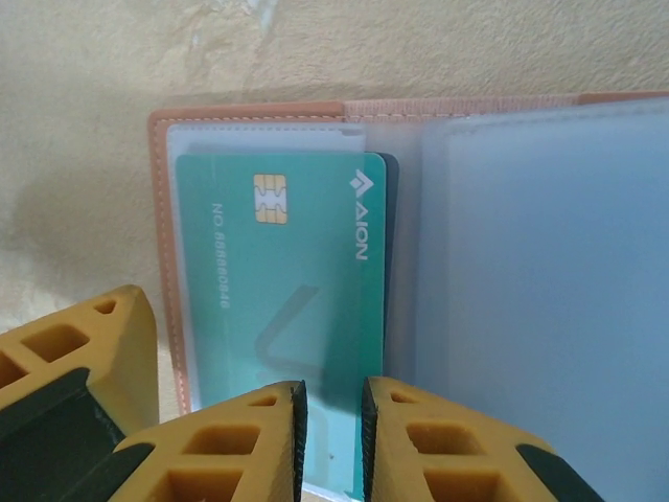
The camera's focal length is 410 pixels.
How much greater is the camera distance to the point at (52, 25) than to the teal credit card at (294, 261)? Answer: about 2.8 cm
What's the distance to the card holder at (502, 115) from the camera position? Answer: about 8.0 cm
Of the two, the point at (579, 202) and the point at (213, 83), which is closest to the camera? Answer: the point at (579, 202)
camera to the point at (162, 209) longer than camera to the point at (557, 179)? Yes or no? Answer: yes
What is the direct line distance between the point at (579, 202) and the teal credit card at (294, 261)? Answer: about 6.0 cm
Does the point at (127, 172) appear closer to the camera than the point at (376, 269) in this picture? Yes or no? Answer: no
